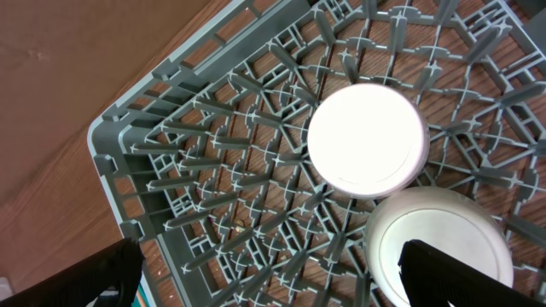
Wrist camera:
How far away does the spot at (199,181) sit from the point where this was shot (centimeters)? 40.4 cm
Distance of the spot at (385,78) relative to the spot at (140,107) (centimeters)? 30.8 cm
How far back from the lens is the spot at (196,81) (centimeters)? 36.7 cm
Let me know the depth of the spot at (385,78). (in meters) 0.305 m
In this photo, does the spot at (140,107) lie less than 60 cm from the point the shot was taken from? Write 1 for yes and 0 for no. 1
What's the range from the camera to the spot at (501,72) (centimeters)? 27.0 cm
